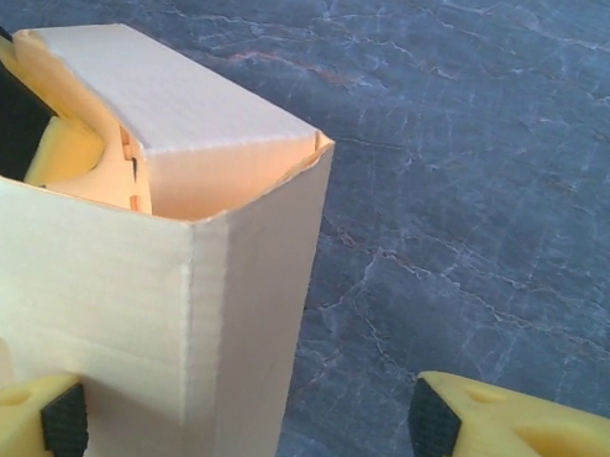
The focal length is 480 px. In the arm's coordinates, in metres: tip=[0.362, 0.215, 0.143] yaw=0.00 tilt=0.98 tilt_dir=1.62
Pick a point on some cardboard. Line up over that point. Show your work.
Cardboard: pixel (148, 278)
Where the gripper would land: (269, 448)
Error right in the picture ≈ -0.015 m
Error up in the picture ≈ 0.014 m
Picture right, in the arm's axes = (cos(yaw), sin(yaw)) = (cos(0.00), sin(0.00)) = (1.000, 0.000)
Picture up, in the arm's axes = (-sin(yaw), cos(yaw)) = (0.000, 1.000)
Move = error right × picture right + error up × picture up = -0.015 × (1.000, 0.000) + 0.014 × (0.000, 1.000) = (-0.015, 0.014) m
Target = tip + move = (0.362, 0.215) + (-0.015, 0.014) = (0.347, 0.229) m
Length of the move = √((-0.015)² + 0.014²) = 0.021 m
Lined up before moving (within 0.02 m)? 0.021 ≥ 0.02, so no
